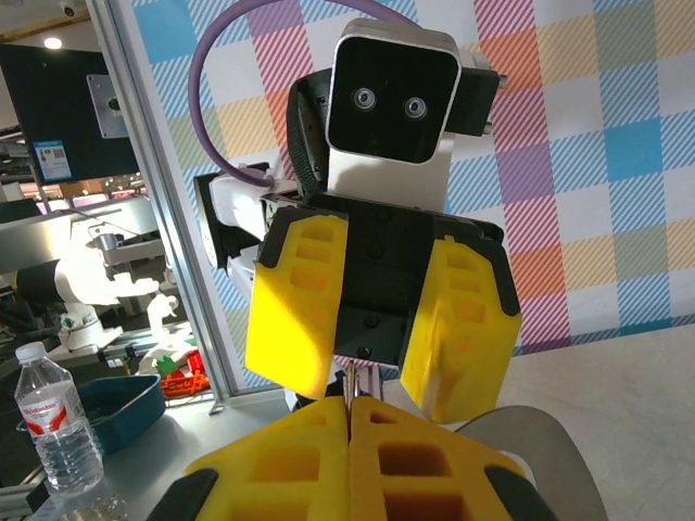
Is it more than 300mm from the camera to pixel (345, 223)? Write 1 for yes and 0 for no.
0
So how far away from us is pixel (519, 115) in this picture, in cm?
Approximately 68.0cm
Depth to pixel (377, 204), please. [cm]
Approximately 16.8cm
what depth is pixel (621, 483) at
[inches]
Approximately 17.0in
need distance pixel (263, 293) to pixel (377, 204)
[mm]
Approximately 70mm
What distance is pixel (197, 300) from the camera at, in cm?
Approximately 76.0cm
